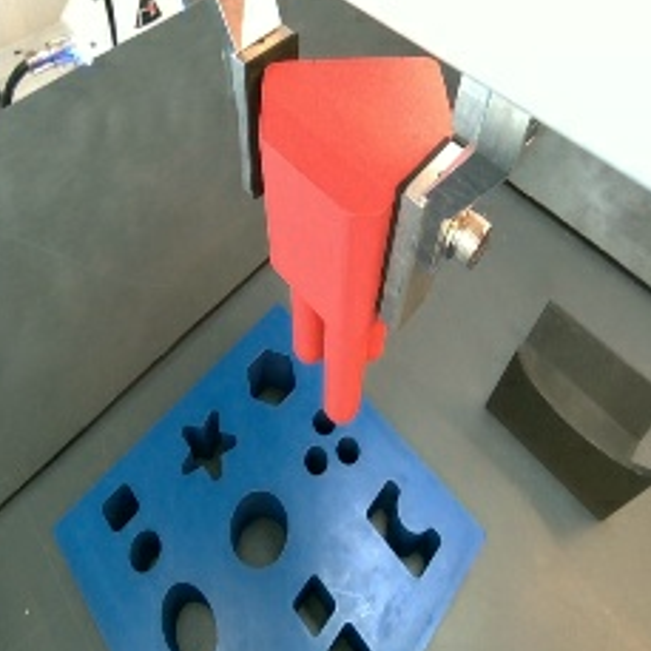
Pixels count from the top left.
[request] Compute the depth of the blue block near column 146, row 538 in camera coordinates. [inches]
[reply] about 12.8 inches
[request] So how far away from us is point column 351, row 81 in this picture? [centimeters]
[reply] about 13.8 centimeters
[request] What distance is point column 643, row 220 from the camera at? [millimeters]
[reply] about 511 millimeters
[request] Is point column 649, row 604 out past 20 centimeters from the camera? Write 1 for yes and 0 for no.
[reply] 1
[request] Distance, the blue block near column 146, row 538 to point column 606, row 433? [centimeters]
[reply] about 41.4 centimeters
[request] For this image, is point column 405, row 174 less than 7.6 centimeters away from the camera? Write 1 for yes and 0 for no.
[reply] 0
